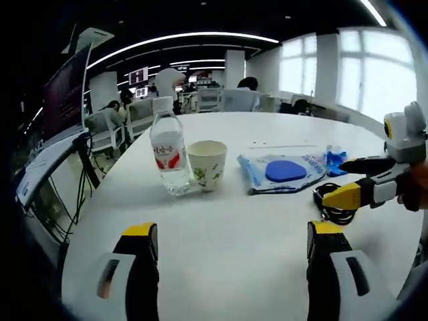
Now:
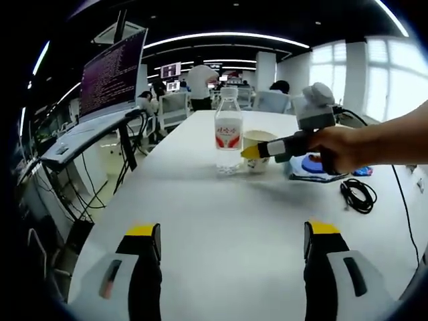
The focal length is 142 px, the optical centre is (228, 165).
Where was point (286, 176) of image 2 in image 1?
[245, 191]
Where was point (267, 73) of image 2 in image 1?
[236, 71]
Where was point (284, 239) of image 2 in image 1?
[239, 274]
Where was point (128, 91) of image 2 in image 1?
[75, 114]
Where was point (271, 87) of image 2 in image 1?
[238, 85]
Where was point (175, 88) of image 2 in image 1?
[143, 94]
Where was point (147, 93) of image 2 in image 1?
[114, 103]
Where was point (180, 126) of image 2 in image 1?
[139, 138]
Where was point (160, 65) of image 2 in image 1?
[128, 71]
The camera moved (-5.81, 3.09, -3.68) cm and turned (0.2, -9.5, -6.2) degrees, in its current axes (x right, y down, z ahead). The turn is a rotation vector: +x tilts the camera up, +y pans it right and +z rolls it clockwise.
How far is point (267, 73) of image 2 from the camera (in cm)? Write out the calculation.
Same point in image 1: (236, 71)
Lens distortion: too large to triangulate
Depth by eye ~ 467.4 cm
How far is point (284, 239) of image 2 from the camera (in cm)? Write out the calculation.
Same point in image 1: (239, 274)
Lens distortion: too large to triangulate
Depth by eye ~ 17.0 cm
